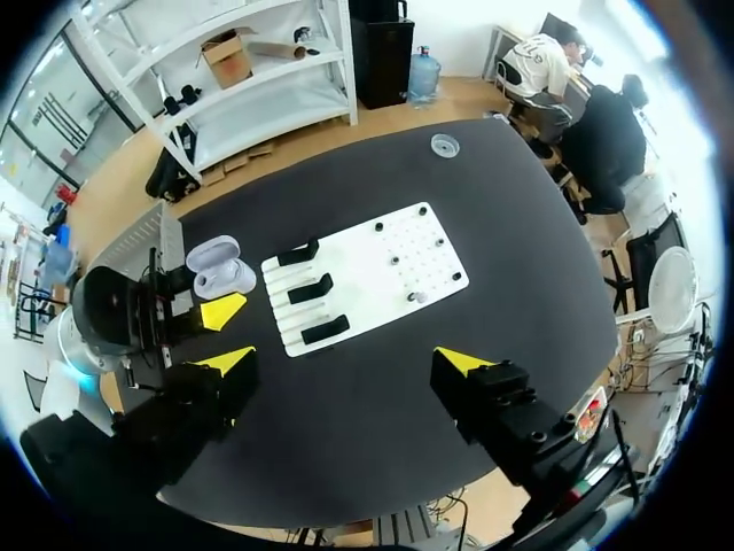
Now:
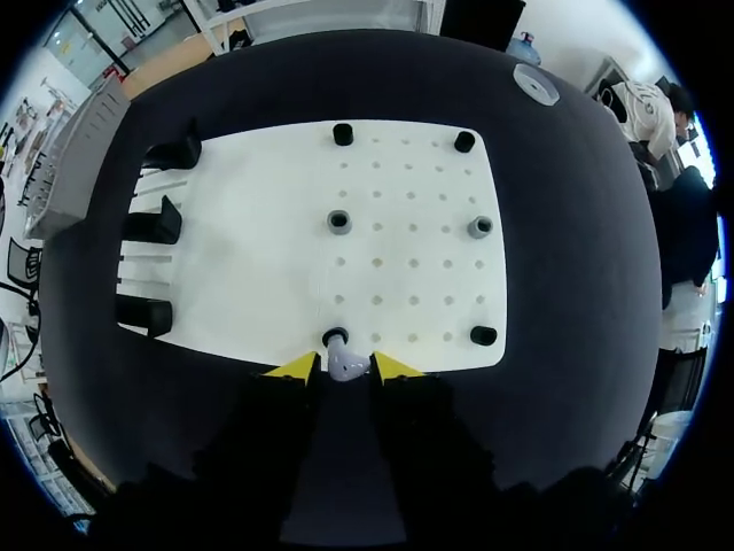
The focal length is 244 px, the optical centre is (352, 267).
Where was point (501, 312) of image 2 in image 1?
[460, 266]
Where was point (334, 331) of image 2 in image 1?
[411, 294]
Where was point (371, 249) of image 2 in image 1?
[407, 265]
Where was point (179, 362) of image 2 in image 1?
[346, 348]
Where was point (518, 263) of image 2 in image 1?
[460, 247]
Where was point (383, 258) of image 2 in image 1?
[413, 266]
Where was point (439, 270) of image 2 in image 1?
[432, 262]
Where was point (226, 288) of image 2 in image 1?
[362, 301]
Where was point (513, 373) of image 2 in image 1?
[478, 287]
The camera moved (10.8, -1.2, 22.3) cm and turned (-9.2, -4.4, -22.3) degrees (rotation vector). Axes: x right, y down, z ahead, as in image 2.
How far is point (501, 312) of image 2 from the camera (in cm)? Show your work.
Match in image 1: (460, 266)
Lens distortion: too large to triangulate
Estimated depth ≈ 12.2 cm
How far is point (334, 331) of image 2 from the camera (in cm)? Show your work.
Match in image 1: (411, 294)
Lens distortion: small
Corrected for the turn = (411, 294) rotated by (9.2, 4.4, 22.3) degrees = (423, 280)
Parallax in x = 423 - 334 = 89 px
Pixels from centre = 423 - 352 = 71 px
Depth = (focal length · move right - pixels from centre · move ahead) / parallax = (244 · 10.8 - 71 · 22.3) / 89 = (2635.2 - 1583.3) / 89 = 1051.9 / 89 = 11.8 cm
